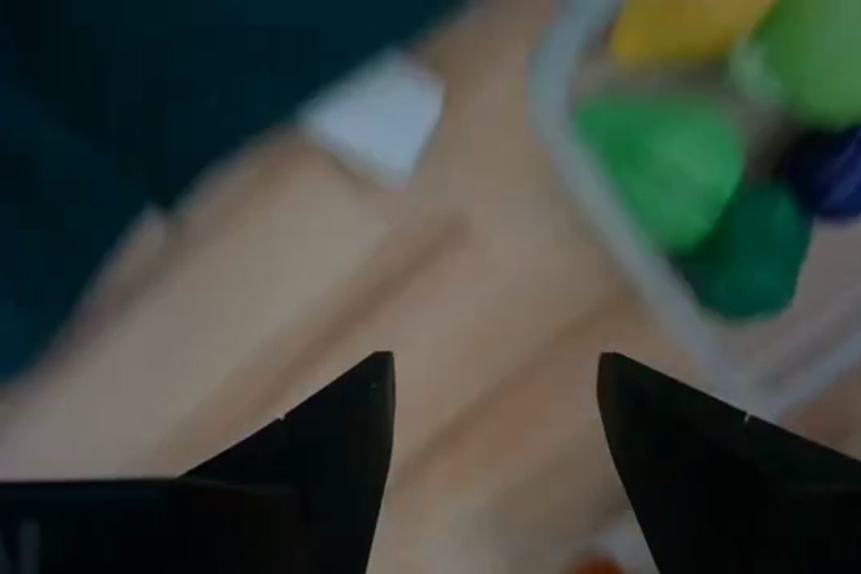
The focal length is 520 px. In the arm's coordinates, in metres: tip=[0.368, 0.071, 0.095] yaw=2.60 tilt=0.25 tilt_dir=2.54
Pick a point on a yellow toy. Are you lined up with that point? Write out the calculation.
Yellow toy: at (668, 31)
Going straight down, the gripper lands at: (412, 248)
Gap right in the image ≈ 0.073 m
Gap up in the image ≈ 0.076 m
Image right, in the arm's axes = (cos(yaw), sin(yaw)) = (cos(2.60), sin(2.60)) = (-0.857, 0.516)
Image up, in the arm's axes = (-sin(yaw), cos(yaw)) = (-0.516, -0.857)
Move = gap right × image right + gap up × image up = 0.073 × (-0.857, 0.516) + 0.076 × (-0.516, -0.857) = (-0.102, -0.027) m
Goal = tip + move = (0.368, 0.071) + (-0.102, -0.027) = (0.266, 0.044) m
Distance to move = √((-0.102)² + (-0.027)²) = 0.106 m
Lined up (within 0.02 m)? 0.106 ≥ 0.02, so no
